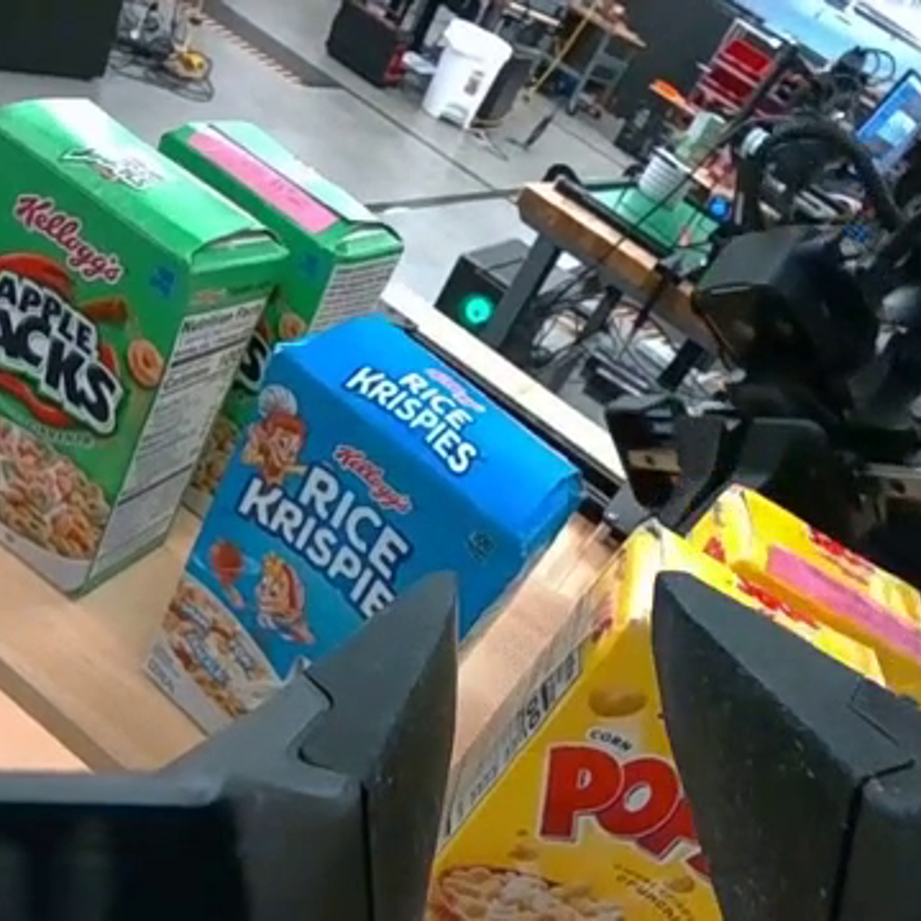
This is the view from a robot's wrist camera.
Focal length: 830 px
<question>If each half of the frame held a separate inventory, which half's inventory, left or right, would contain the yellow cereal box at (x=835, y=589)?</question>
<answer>right</answer>
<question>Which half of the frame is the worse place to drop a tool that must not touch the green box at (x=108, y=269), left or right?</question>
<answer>left</answer>
